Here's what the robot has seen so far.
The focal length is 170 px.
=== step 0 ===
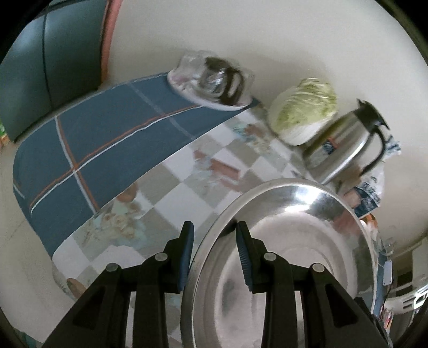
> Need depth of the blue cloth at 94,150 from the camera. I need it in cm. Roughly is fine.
Close to 23 centimetres.
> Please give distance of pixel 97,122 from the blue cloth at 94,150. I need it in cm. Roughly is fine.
About 8 centimetres apart.
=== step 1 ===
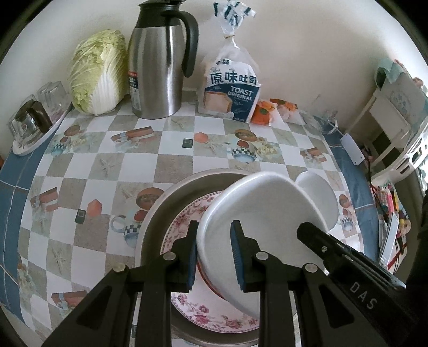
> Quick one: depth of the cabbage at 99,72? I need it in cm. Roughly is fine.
Maybe 21 centimetres.
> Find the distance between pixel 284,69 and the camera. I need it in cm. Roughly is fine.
Pixel 284,69 sits about 38 centimetres away.
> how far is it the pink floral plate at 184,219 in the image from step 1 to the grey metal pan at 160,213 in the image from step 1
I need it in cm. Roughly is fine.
That's roughly 3 centimetres.
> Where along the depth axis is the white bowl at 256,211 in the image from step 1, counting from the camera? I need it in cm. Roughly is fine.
Somewhere near 15 centimetres.
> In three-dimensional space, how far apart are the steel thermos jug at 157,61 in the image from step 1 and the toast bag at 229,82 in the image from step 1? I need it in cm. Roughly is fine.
The distance is about 15 centimetres.
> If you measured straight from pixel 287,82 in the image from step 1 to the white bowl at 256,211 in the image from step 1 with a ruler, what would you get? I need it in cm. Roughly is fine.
It comes to 48 centimetres.
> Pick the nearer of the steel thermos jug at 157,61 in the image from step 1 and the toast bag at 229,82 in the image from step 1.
The steel thermos jug is closest.
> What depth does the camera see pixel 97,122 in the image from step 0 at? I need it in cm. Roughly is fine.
It's 25 centimetres away.
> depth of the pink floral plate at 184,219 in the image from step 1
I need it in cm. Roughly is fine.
19 centimetres.
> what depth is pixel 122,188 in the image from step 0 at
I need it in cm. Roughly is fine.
Its depth is about 22 centimetres.
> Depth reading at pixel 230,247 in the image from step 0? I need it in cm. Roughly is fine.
About 13 centimetres from the camera.
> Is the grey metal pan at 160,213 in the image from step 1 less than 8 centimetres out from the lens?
no
